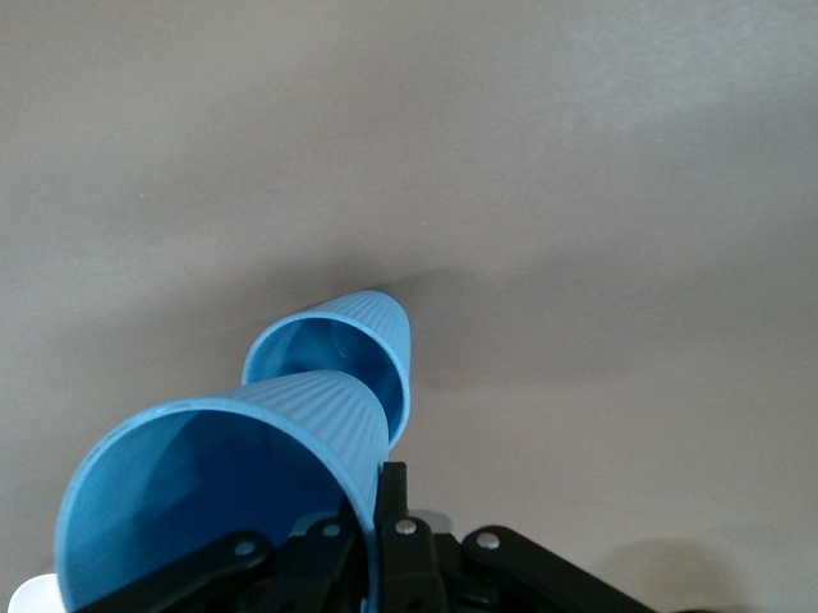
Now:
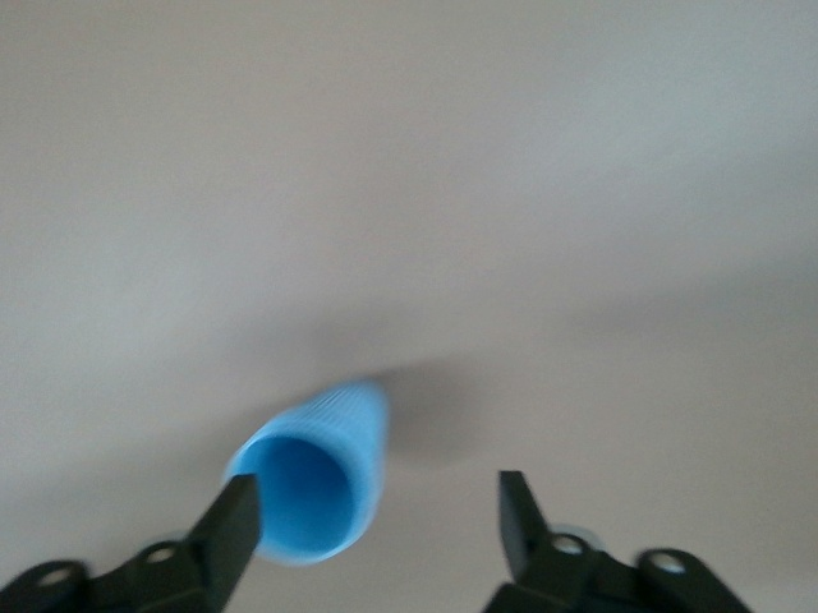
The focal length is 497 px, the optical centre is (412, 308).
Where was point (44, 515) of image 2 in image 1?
[41, 430]
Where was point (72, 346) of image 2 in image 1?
[53, 235]
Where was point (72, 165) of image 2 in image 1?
out of view
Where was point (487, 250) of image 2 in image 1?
[567, 104]
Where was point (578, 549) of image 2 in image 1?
on the gripper
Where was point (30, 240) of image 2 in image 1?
out of view
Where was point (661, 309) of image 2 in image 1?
[793, 182]
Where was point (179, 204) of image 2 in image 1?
[170, 48]
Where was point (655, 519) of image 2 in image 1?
[752, 445]
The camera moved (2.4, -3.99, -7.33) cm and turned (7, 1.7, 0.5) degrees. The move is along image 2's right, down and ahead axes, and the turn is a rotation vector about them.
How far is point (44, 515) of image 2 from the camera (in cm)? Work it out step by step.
Match in image 1: (41, 430)
Lens distortion: small
Without the rotation = (41, 430) rotated by (-7, -1.7, -0.5) degrees = (3, 504)
Parallax in x = 3 − 44 = -41 px
Pixels from centre = 3 − 412 = -409 px
Depth = (focal length × move right − pixels from centre × move ahead) ÷ parallax = (497 × 2.4 − (-409) × (-7.33)) ÷ (-41) = (1192.8 − 2997.97) ÷ (-41) = -1805.17 ÷ (-41) = 44.0 cm
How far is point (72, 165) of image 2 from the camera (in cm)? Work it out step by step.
Match in image 1: out of view, so can't triangulate
Estimated depth ≈ 39.1 cm
